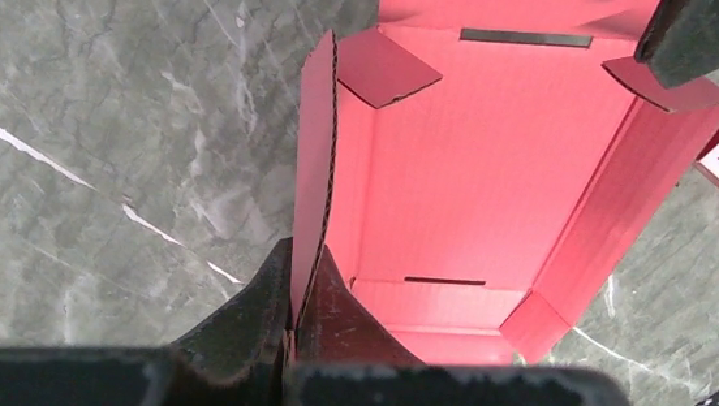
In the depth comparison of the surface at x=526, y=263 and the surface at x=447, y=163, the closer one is the surface at x=447, y=163.
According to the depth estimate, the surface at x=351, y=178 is 0.184 m from the camera.
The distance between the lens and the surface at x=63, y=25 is 0.175 m.
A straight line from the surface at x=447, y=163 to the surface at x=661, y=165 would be 0.060 m long.
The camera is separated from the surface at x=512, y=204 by 0.195 m.
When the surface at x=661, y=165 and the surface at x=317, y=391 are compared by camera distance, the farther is the surface at x=661, y=165.
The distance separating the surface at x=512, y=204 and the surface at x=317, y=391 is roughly 0.171 m.
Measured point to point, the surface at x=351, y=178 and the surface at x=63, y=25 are 0.106 m apart.
